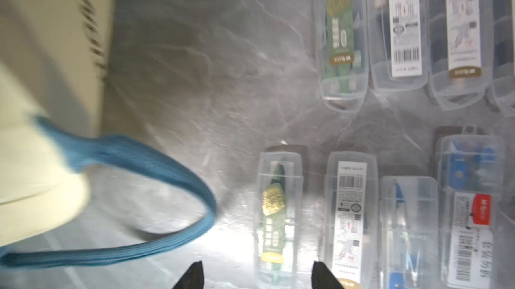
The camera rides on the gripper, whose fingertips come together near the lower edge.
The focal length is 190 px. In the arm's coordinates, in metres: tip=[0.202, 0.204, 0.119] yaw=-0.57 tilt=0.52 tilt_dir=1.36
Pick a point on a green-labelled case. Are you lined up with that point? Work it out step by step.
Green-labelled case: at (277, 222)
Going straight down, the gripper lands at: (273, 218)
Offset right in the image ≈ 0.005 m
Offset up in the image ≈ -0.004 m
Image right, in the arm's axes = (cos(yaw), sin(yaw)) = (cos(-0.57), sin(-0.57)) = (0.842, -0.540)
Image up, in the arm's axes = (-sin(yaw), cos(yaw)) = (0.540, 0.842)
Move = offset right × image right + offset up × image up = 0.005 × (0.842, -0.540) + (-0.004) × (0.540, 0.842) = (0.002, -0.006) m
Target = tip + move = (0.202, 0.204) + (0.002, -0.006) = (0.204, 0.198) m
Length of the move = √(0.002² + (-0.006)²) = 0.006 m
Lined up (within 0.02 m)? 0.006 < 0.02, so yes
